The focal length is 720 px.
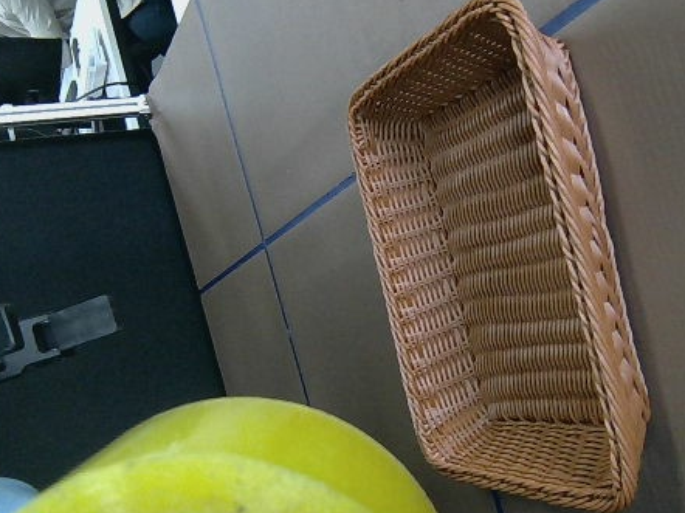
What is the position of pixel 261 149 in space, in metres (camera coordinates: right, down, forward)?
(-0.112, -0.148, 1.010)

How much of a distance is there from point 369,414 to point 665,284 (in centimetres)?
48.4

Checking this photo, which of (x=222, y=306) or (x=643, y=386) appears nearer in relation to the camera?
(x=643, y=386)

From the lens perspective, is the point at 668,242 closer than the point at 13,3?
Yes

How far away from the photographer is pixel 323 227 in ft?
2.905

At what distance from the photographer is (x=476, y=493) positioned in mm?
697

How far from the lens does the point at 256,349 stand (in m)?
1.188

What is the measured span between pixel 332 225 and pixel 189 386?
69.0 cm

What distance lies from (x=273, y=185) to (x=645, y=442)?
63.2 centimetres

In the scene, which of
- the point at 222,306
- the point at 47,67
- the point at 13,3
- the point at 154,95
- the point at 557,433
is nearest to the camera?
the point at 557,433

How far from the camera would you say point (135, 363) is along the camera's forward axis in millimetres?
1390

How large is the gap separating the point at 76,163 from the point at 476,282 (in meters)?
1.038

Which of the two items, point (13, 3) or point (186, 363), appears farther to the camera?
point (13, 3)

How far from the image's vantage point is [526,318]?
572 mm

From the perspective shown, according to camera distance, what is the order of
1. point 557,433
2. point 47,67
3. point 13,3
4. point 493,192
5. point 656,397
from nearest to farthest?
1. point 656,397
2. point 557,433
3. point 493,192
4. point 47,67
5. point 13,3

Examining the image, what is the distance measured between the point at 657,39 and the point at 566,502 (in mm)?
309

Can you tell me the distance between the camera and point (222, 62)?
1.069m

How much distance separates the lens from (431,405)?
0.636 m

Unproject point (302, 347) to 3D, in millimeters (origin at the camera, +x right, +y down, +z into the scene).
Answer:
(-56, 130, 1015)

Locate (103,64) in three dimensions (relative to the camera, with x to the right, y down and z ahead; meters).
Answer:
(-0.696, -0.559, 2.151)

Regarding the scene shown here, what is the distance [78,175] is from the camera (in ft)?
4.650

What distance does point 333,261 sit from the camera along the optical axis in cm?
87.8

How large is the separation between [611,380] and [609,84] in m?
0.194
